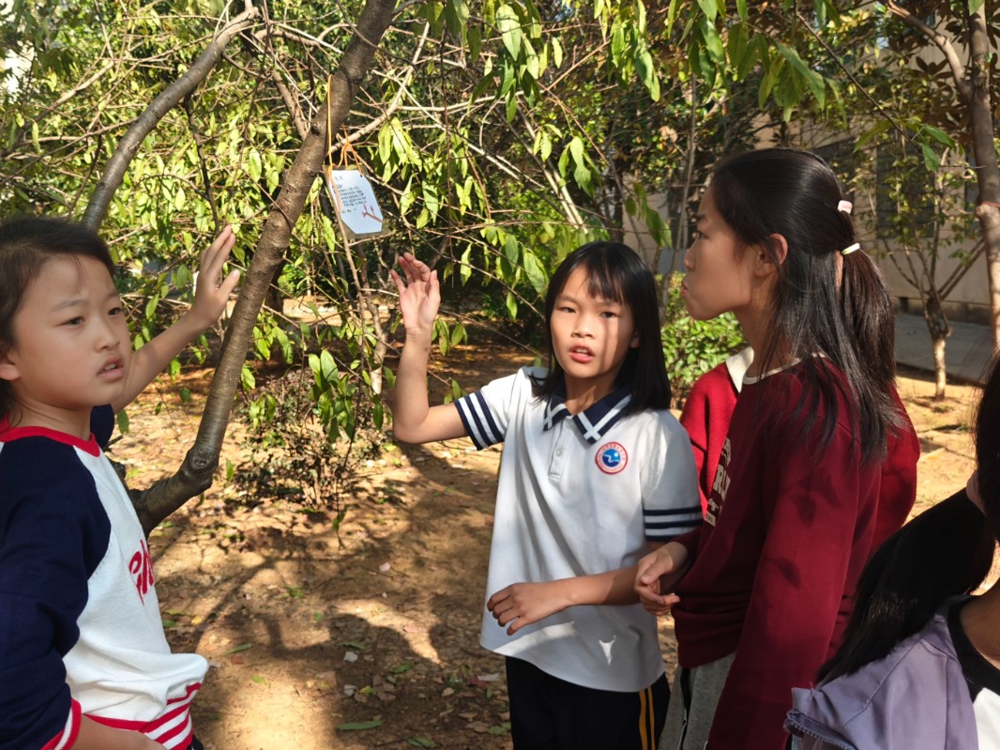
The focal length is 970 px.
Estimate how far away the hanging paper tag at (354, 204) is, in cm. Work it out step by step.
Edge pixels: (349, 169), (365, 238)
Real size ≈ 16.2 cm
Size in the image = √((365 − 349)² + (238 − 169)²) = 71 px
Distance from the camera = focal length × real size ÷ size in the image = 970 × 16.2 ÷ 71 = 221.3 cm
